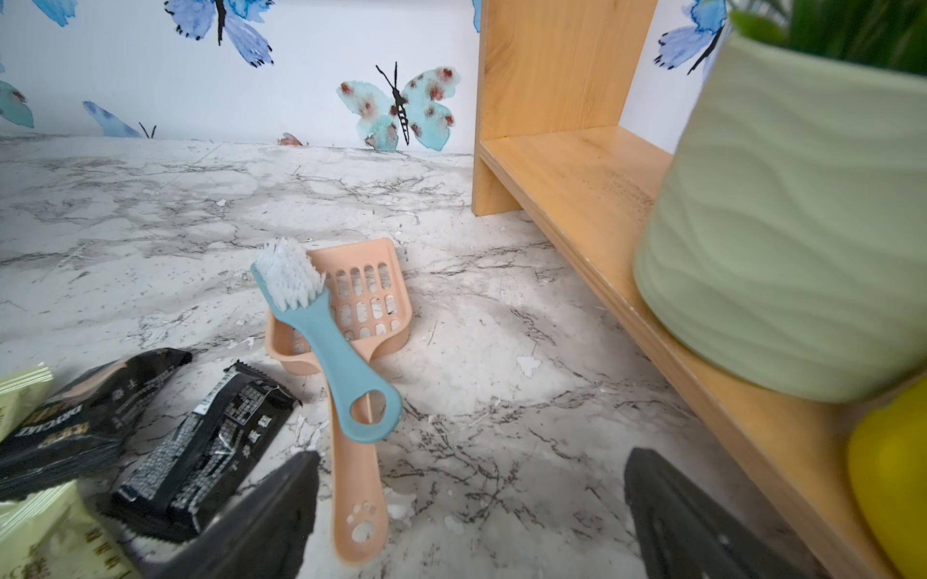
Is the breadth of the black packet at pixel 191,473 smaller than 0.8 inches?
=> No.
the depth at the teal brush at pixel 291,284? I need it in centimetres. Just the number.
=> 20.3
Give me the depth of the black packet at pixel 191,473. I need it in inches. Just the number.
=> 5.9
